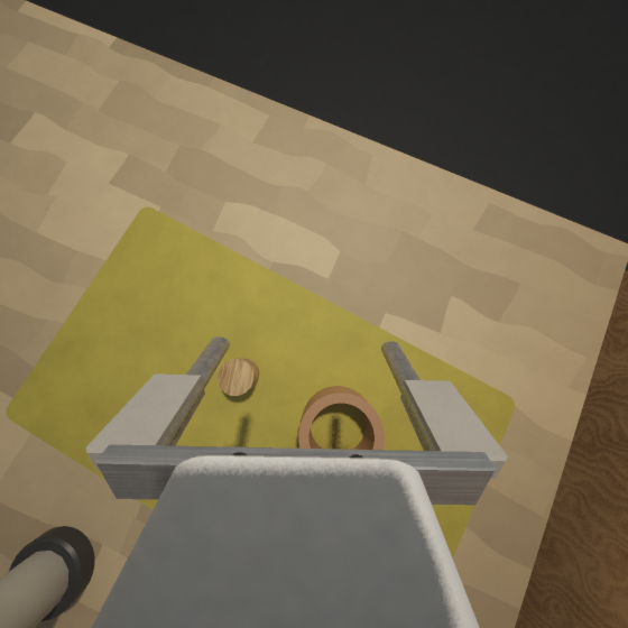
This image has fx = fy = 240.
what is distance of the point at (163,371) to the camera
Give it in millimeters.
332 mm
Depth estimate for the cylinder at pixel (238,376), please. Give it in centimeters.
29.9 cm
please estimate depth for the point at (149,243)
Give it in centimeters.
35.7 cm
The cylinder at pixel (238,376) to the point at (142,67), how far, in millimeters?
539 mm
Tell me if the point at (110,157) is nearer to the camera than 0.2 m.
Nope
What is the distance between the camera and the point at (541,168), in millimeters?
1225 mm
